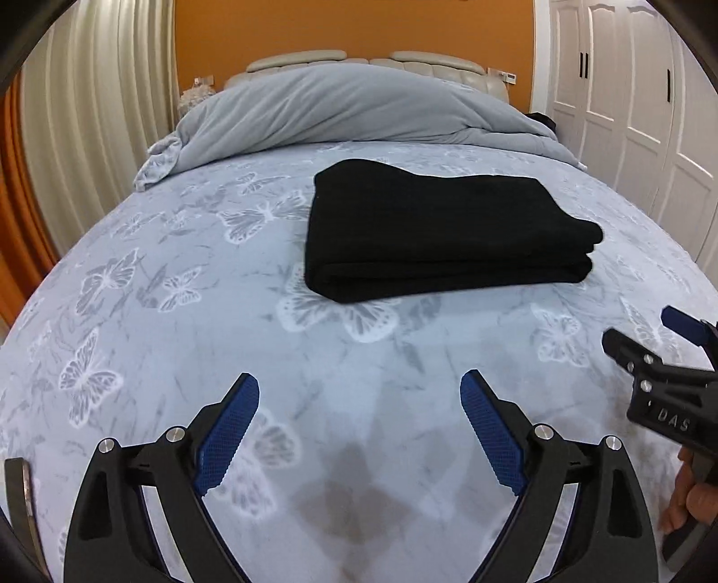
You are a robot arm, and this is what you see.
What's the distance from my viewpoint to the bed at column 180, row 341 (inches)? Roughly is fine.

8 in.

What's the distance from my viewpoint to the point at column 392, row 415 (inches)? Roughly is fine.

6 in.

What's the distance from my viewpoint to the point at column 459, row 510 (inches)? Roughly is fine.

4 in.

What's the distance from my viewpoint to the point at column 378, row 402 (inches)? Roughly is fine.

6 in.

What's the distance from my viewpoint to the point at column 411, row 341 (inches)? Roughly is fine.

8 in.

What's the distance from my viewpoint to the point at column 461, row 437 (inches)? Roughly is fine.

6 in.

